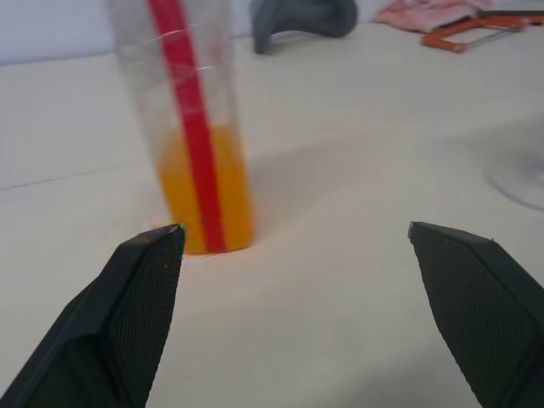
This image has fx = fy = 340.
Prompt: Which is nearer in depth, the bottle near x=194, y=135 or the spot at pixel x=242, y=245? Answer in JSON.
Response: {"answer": "bottle near x=194, y=135"}

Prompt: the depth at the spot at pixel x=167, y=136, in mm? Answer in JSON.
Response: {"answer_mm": 150}

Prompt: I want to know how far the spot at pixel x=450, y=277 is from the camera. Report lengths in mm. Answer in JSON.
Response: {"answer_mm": 82}

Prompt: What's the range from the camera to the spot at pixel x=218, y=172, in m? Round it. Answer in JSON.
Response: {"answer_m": 0.16}

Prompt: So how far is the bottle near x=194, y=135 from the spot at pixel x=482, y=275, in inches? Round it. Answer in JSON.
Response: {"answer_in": 5}

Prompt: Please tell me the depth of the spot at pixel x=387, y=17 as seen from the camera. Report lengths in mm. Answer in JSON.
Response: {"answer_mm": 597}

